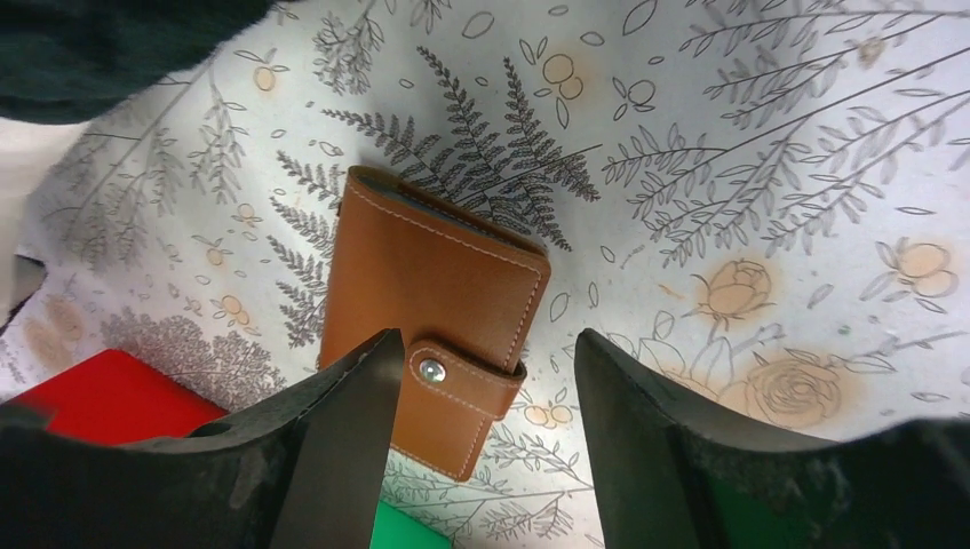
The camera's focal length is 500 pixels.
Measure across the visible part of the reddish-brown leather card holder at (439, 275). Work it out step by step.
True size ≈ 7.8 cm
Opposite edges: (328, 283), (525, 375)
Size in the image = sqrt((525 - 328)^2 + (375 - 283)^2) = 217 px
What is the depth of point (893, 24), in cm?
11.2
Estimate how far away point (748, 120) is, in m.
0.130
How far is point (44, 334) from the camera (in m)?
0.305
